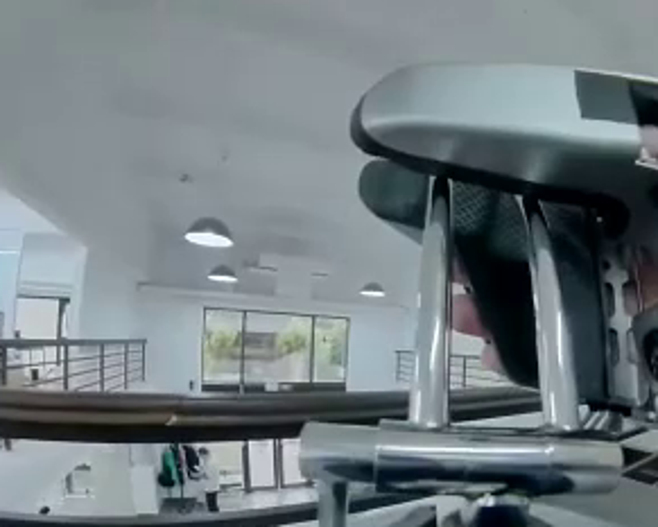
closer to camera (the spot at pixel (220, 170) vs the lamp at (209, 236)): the lamp at (209, 236)
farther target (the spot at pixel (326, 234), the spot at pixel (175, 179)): the spot at pixel (326, 234)
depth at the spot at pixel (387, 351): 7.81 metres
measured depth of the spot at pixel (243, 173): 5.09 metres
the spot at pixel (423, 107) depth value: 0.08 metres
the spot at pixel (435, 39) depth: 2.76 metres
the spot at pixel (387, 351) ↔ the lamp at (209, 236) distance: 5.18 metres
